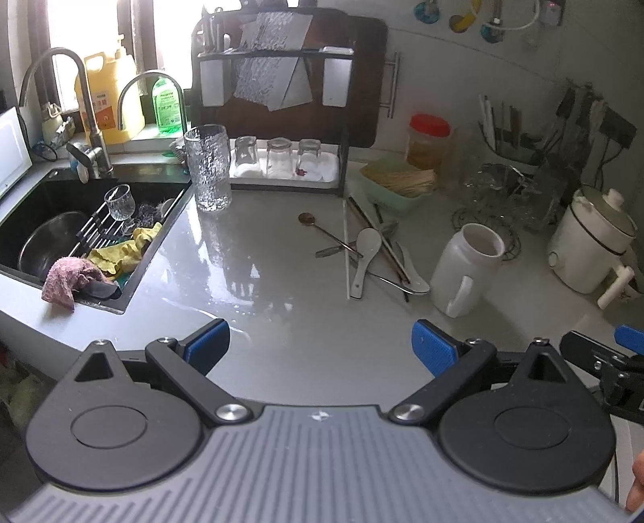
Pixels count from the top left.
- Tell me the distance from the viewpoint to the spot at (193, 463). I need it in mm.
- It's about 42 mm away.
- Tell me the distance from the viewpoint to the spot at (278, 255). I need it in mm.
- It's about 516 mm away.
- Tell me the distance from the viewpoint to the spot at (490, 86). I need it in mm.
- It's about 562 mm away.
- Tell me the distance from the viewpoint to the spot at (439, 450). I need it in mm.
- It's about 46 mm away.
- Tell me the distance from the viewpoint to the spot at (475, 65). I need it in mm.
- It's about 533 mm away.
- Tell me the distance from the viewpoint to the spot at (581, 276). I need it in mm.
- It's about 461 mm away.
